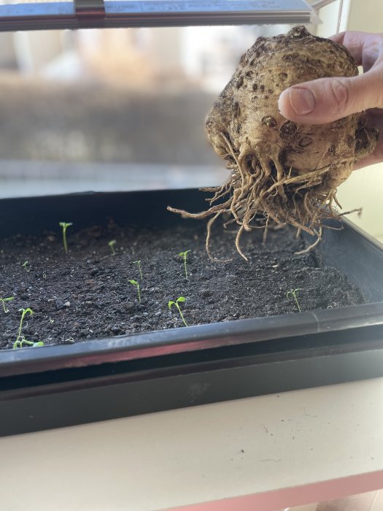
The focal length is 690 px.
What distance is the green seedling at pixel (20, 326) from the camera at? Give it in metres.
0.463 m
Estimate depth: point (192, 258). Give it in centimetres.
56.9 cm
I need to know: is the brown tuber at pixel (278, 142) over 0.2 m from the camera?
yes
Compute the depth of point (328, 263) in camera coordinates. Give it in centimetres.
55.1 cm
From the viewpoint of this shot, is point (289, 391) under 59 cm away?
yes
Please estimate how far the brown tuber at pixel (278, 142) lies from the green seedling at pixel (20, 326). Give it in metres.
0.208 m
